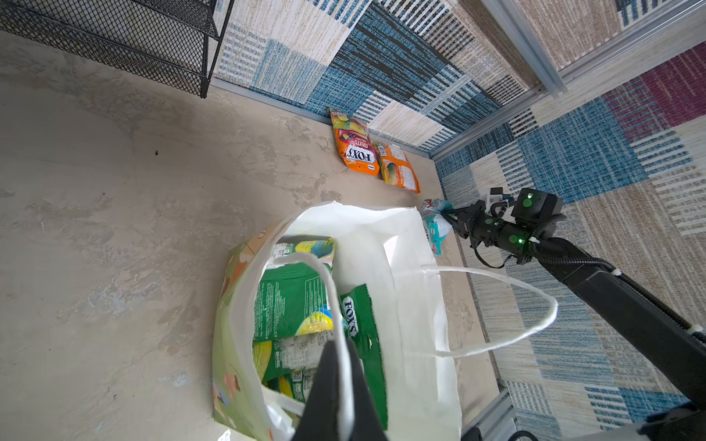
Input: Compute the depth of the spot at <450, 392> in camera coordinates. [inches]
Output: Approximately 9.9 inches.
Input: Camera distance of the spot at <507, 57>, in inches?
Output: Approximately 23.3 inches.
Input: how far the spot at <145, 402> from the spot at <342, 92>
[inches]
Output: Approximately 24.5 inches.
